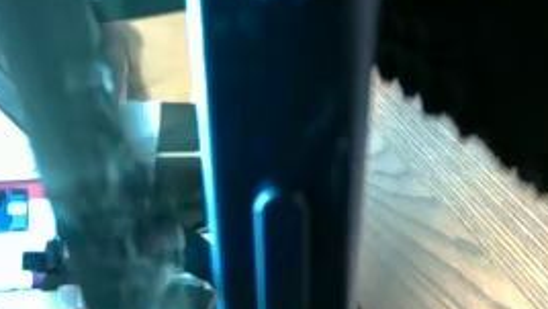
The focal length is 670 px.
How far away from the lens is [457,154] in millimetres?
349

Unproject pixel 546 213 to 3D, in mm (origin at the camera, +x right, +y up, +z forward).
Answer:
(118, -25, 286)

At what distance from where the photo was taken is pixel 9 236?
2.618 m

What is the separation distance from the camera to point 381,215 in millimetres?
434

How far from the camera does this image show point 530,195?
0.295 metres

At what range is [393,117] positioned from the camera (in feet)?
1.360

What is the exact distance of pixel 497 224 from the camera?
0.319 m

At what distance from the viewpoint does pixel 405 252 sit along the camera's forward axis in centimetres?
40.5

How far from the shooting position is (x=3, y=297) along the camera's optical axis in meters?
2.581

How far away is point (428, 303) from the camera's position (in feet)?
1.252
